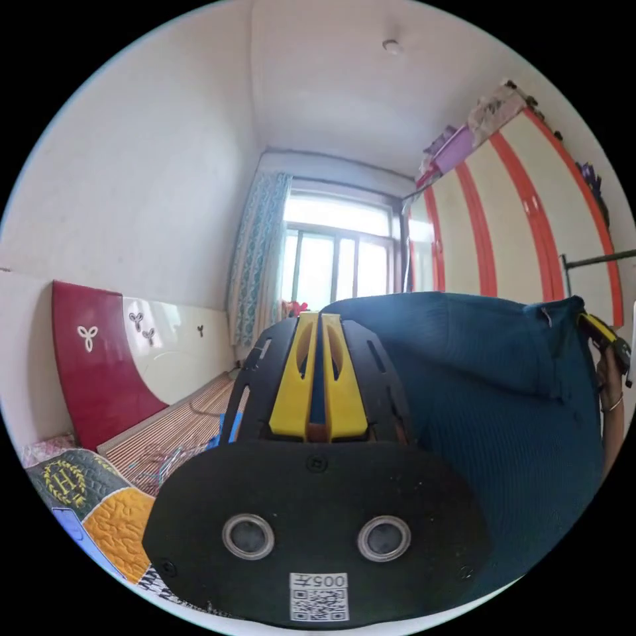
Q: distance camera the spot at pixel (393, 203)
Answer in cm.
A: 292.4 centimetres.
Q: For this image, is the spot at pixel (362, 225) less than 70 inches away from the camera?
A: No.
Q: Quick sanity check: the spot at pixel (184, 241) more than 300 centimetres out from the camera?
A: No.
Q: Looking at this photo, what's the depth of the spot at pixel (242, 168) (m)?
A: 1.933 metres.
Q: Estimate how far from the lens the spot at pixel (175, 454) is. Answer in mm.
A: 596 millimetres.
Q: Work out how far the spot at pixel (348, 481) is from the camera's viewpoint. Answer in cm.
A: 4.2 centimetres.
